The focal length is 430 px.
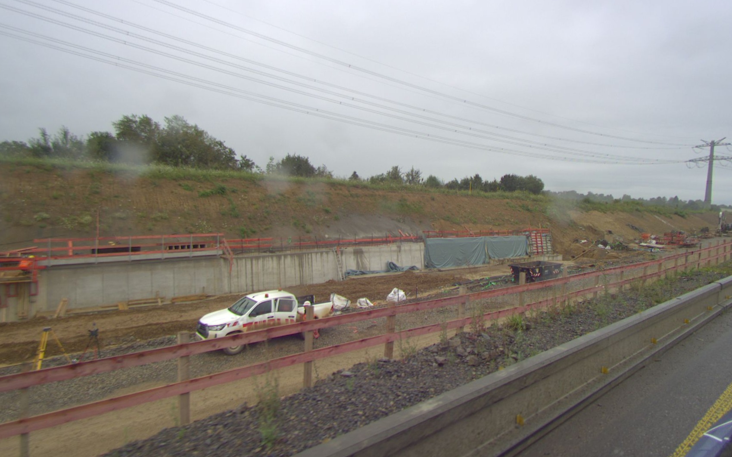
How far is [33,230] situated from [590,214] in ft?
259

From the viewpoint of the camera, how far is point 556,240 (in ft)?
200

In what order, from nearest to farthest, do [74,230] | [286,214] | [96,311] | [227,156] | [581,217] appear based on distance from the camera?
[96,311]
[74,230]
[286,214]
[227,156]
[581,217]

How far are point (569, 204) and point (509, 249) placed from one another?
3184cm

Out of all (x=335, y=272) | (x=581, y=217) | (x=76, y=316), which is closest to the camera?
(x=76, y=316)

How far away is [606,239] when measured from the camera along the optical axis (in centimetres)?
6093

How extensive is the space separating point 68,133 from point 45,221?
64.0ft

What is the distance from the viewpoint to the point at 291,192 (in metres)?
41.8

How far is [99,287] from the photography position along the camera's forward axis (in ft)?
82.9

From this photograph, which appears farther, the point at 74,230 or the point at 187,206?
the point at 187,206

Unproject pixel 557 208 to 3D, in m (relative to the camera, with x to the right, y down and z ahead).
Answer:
(31.91, -3.19, 70.64)

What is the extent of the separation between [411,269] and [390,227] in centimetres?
557

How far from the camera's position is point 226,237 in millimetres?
32741

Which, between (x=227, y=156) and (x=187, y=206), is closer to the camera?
(x=187, y=206)

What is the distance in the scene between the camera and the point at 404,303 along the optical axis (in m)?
23.5

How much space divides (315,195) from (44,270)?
2329 cm

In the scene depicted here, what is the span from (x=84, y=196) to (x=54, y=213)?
2.72 m

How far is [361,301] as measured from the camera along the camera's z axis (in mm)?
23676

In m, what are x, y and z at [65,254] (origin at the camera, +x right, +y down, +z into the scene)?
(-16.64, 1.39, 24.07)

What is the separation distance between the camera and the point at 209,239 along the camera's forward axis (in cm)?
3175

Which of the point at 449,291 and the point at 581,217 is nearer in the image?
the point at 449,291

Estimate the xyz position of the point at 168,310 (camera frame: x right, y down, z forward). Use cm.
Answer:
(-1010, 407, 2221)

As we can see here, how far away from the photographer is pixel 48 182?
30371 millimetres
